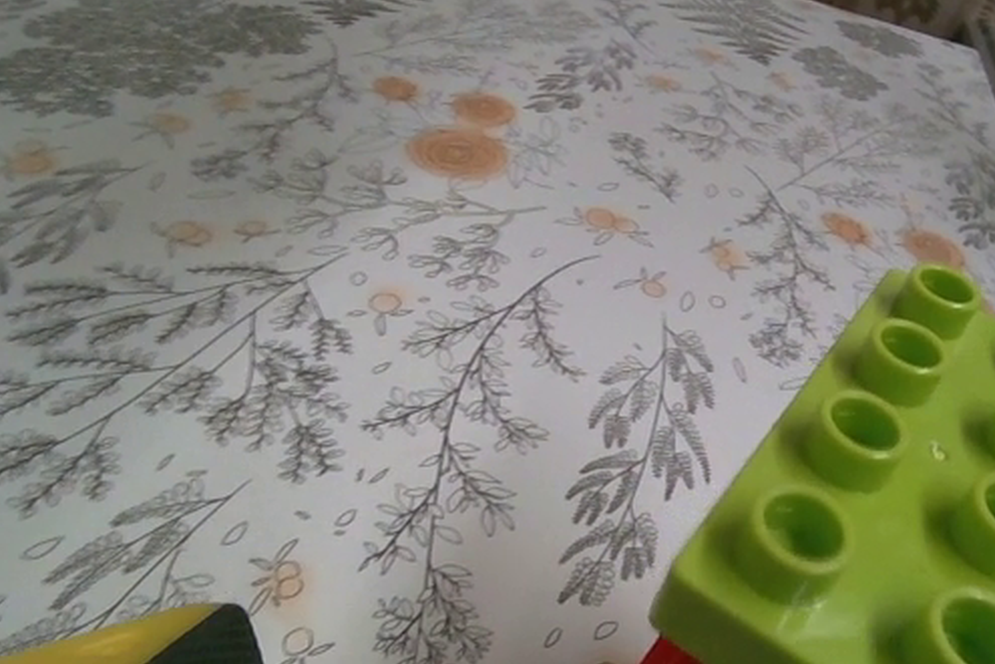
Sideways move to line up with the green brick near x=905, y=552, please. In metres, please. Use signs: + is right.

0.025

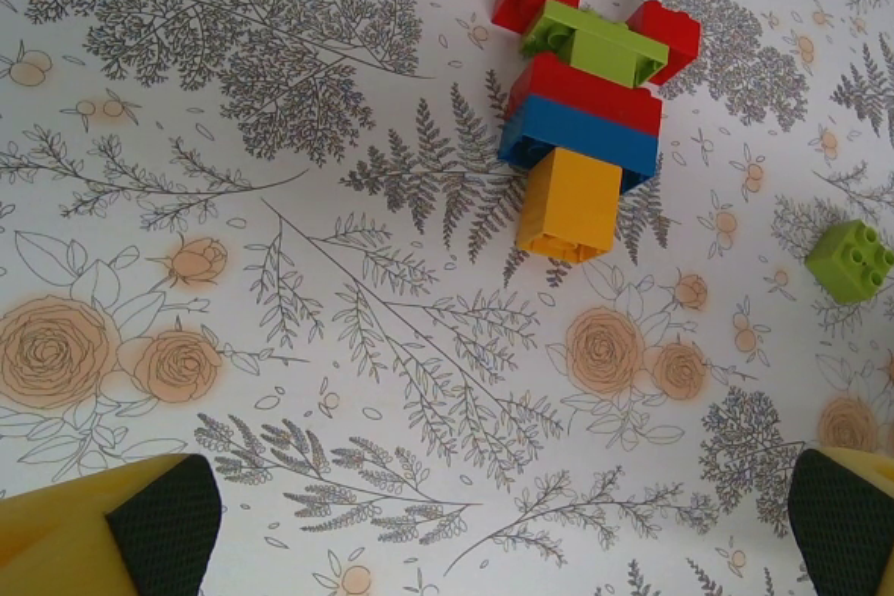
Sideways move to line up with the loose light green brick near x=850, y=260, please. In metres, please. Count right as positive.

0.181

